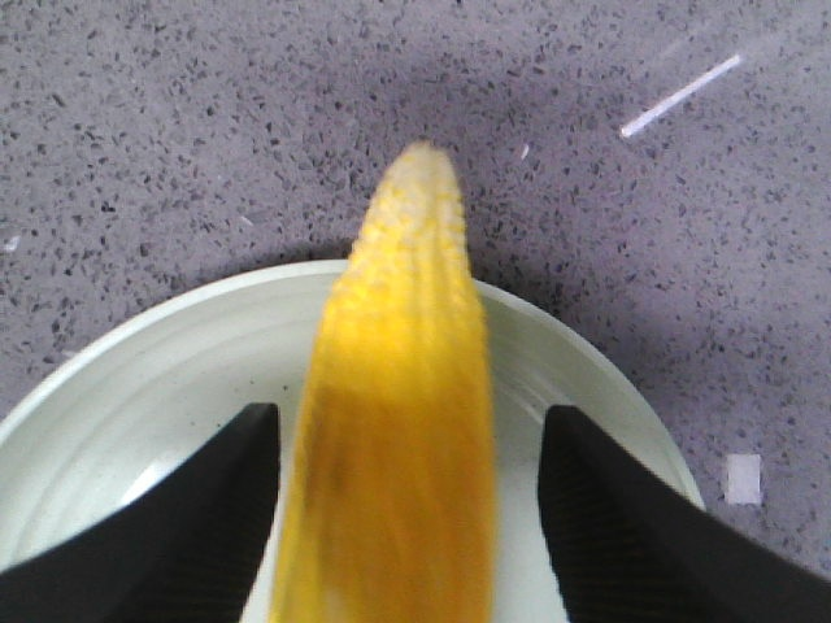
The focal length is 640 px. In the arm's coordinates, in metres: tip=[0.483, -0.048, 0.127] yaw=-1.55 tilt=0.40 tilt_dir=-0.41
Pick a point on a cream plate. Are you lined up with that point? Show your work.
Cream plate: at (134, 403)
Spot straight below the gripper: (417, 451)
Error right in the picture ~ -0.061 m
Error up in the picture ~ 0.000 m
Picture right, in the arm's axes = (cos(yaw), sin(yaw)) = (cos(-1.55), sin(-1.55)) = (0.021, -1.000)
Picture up, in the arm's axes = (-sin(yaw), cos(yaw)) = (1.000, 0.021)
Move = error right * picture right + error up * picture up = -0.061 * (0.021, -1.000) + 0.000 * (1.000, 0.021) = (-0.001, 0.061) m
Goal = tip + move = (0.483, -0.048) + (-0.001, 0.061) = (0.482, 0.013) m
Length of the move = sqrt((-0.001)**2 + 0.061**2) = 0.061 m
Lined up (within 0.02 m)? 0.061 >= 0.02, so no
